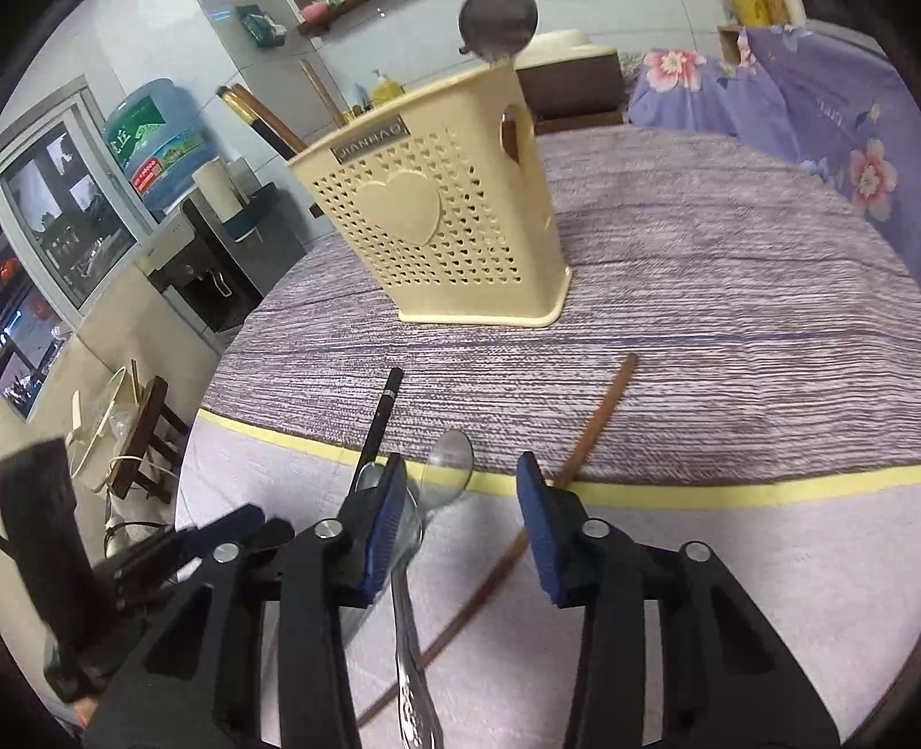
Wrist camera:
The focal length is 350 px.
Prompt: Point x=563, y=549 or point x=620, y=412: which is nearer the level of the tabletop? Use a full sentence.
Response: Of point x=563, y=549 and point x=620, y=412, point x=620, y=412 is lower.

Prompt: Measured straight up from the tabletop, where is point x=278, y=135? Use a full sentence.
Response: Relative to the tabletop, the height of point x=278, y=135 is 17.3 cm.

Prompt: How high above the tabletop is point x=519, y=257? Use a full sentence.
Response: Measured up from the tabletop, point x=519, y=257 is at 5.2 cm.

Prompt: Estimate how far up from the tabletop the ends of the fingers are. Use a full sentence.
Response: The tool tip's height over the tabletop is 4.4 cm.

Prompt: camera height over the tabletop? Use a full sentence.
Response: The lens's height over the tabletop is 15.8 cm.

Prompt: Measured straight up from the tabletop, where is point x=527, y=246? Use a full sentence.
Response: Measured up from the tabletop, point x=527, y=246 is at 5.7 cm.

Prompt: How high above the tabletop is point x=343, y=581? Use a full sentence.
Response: Relative to the tabletop, the height of point x=343, y=581 is 9.4 cm.

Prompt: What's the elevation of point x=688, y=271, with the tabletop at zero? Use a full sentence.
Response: Relative to the tabletop, the height of point x=688, y=271 is 0.0 cm.

